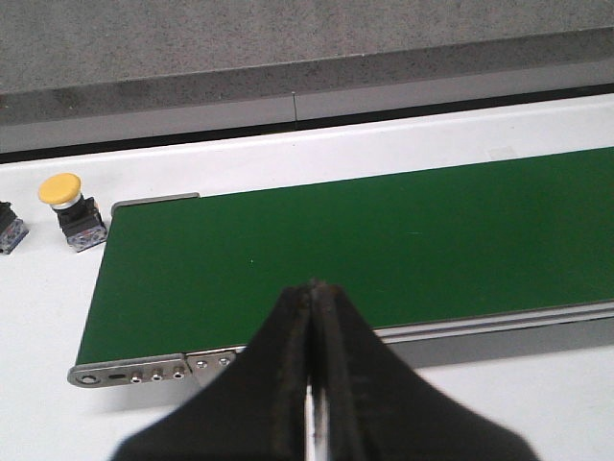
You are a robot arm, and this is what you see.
range to the point at (584, 432): 33.2 centimeters
est. distance the point at (153, 99) to the point at (121, 56): 7.0 centimeters
estimated depth of the point at (390, 275): 35.2 centimeters
closest between the point at (109, 377) and the point at (56, 21): The point at (109, 377)
